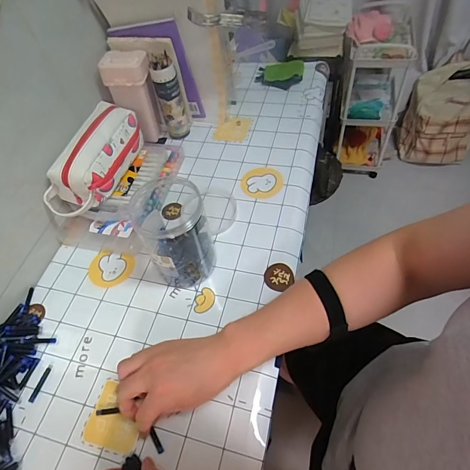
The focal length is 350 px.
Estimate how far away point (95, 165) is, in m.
0.556
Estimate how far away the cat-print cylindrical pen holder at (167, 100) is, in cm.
70.9
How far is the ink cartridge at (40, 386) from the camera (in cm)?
48.7
